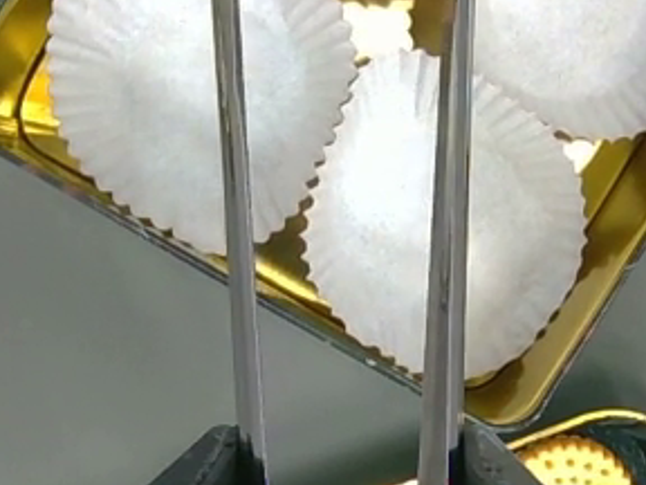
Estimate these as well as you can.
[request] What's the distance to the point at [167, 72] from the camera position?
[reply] around 265 millimetres
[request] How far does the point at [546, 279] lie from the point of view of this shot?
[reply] around 264 millimetres
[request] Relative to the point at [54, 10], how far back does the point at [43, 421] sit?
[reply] around 37 millimetres
